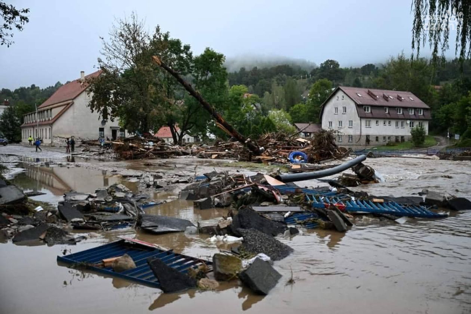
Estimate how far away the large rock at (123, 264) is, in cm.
498.8
